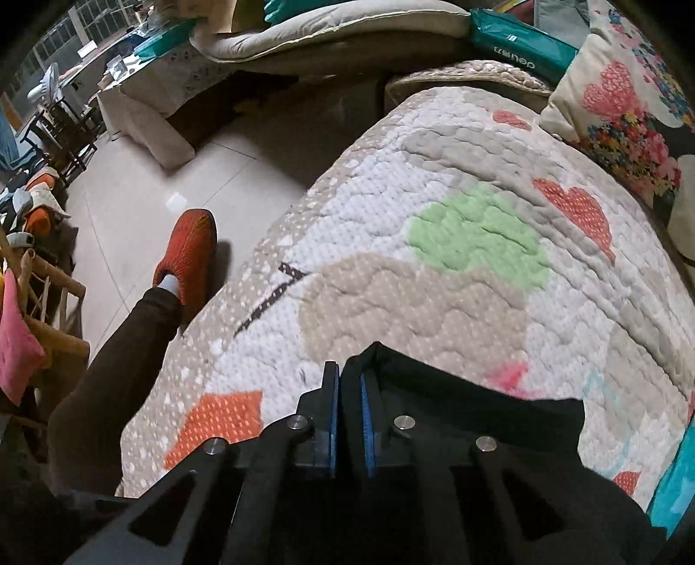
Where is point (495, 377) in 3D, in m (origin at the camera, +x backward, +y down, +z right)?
(-0.126, 0.043, 0.084)

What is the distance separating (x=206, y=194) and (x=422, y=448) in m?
0.835

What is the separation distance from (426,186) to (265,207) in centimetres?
54.4

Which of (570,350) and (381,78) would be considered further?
(381,78)

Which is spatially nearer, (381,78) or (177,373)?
(177,373)

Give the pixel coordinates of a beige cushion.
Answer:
(347, 17)

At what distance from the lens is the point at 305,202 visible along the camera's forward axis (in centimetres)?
21.7

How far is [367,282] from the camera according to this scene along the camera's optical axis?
0.511 ft

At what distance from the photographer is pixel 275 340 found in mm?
156

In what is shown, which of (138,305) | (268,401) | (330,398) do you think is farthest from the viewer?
(138,305)

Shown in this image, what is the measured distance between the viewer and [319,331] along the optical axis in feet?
0.494

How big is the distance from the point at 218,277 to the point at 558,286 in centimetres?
61.9

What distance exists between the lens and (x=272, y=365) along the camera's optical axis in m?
0.150

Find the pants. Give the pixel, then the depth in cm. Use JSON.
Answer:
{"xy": [456, 404], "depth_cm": 11.7}

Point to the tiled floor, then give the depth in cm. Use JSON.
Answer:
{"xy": [143, 186], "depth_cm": 76.8}

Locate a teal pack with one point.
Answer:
(521, 47)

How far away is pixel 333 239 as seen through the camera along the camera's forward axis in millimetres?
175

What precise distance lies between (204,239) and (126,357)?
11.71 inches

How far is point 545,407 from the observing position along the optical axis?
0.103m

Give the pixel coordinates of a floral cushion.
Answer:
[629,100]

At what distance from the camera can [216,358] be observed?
16.5cm

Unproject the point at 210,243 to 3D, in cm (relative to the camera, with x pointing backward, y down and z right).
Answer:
(-52.0, -12.2, -29.0)
